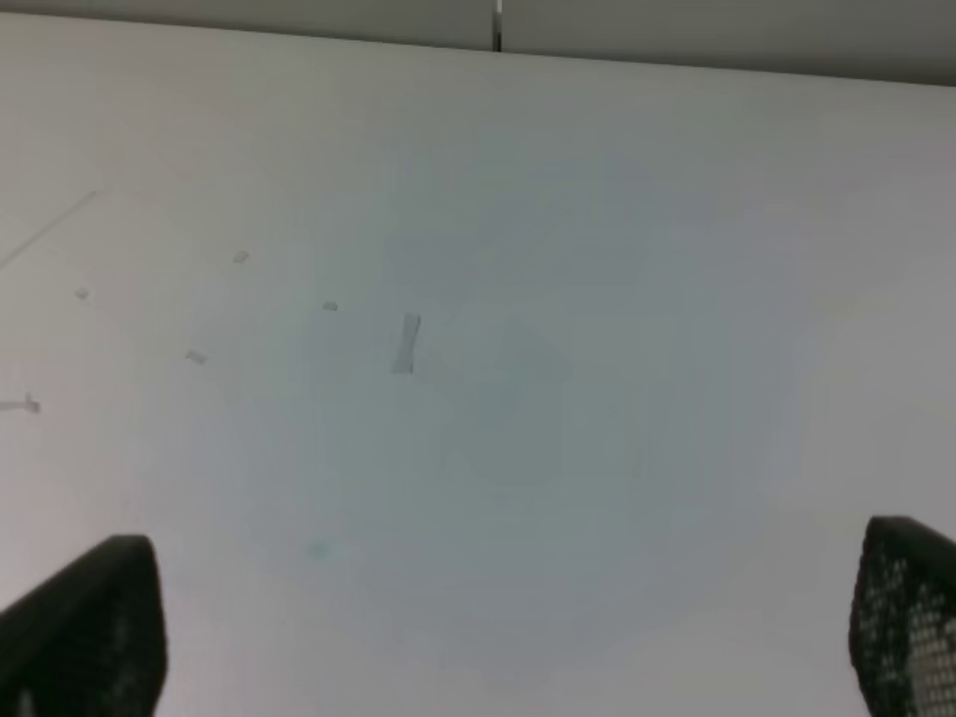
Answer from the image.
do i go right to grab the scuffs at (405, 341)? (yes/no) no
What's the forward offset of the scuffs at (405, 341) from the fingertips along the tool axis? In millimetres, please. 357
